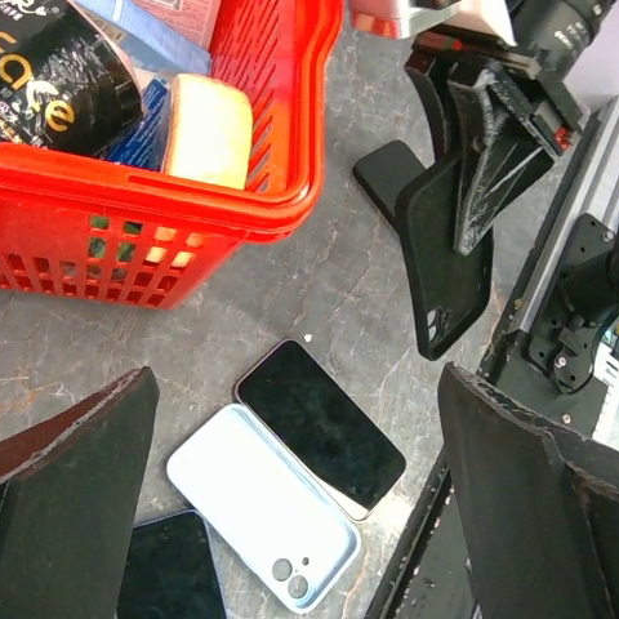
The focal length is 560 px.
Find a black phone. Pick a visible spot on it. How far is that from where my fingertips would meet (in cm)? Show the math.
Where the fingertips would meet: pixel (298, 380), depth ≈ 14.9 cm
Black phone: pixel (286, 390), depth ≈ 44.6 cm
Forward = object depth - fingertip depth = 44.6 - 14.9 = 29.7 cm
Right of the fingertips ≈ -1.3 cm
Down from the fingertips ≈ 4.5 cm
Total distance = √(forward² + right² + down²) = √(29.7² + (-1.3)² + 4.5²) = 30.1 cm
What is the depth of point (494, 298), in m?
0.548
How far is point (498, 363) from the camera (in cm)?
52.9
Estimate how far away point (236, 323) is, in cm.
45.7
